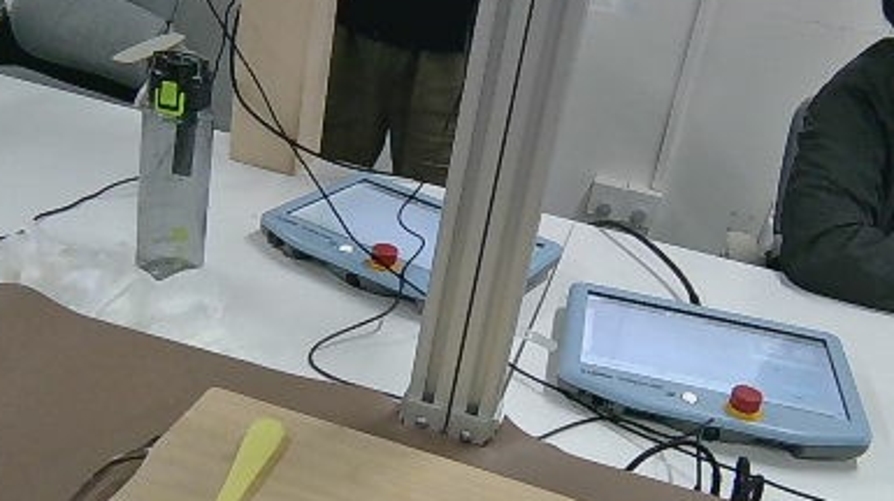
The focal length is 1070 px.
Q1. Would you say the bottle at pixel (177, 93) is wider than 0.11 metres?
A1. No

